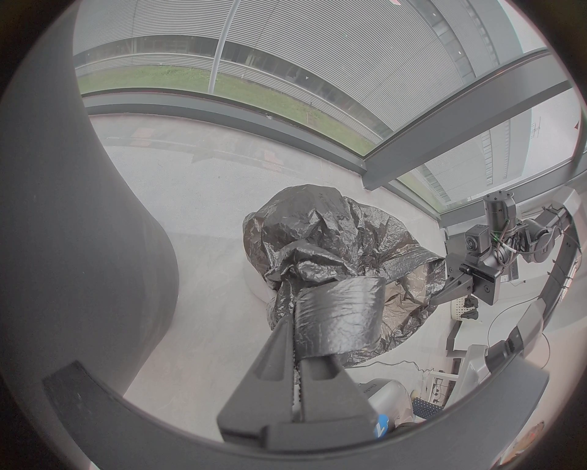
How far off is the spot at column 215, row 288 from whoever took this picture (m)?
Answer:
About 0.343 meters from the camera.
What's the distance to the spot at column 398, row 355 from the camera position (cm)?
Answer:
Looks like 59.4 centimeters.
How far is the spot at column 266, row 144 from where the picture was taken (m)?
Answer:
About 0.521 meters.
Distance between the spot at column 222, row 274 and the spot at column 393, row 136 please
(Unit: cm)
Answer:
About 81.2 centimeters.
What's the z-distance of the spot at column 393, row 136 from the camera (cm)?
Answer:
The spot at column 393, row 136 sits about 53.6 centimeters away.
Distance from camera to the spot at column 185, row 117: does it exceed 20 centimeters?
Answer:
yes
